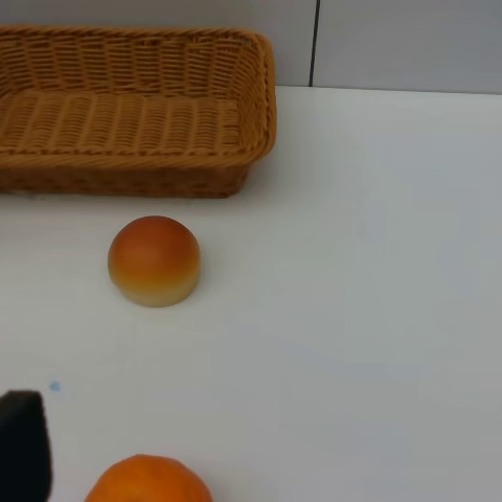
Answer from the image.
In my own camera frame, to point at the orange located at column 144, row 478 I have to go down.
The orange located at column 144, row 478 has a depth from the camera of 329 millimetres.
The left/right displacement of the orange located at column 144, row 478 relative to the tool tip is 73 millimetres left.
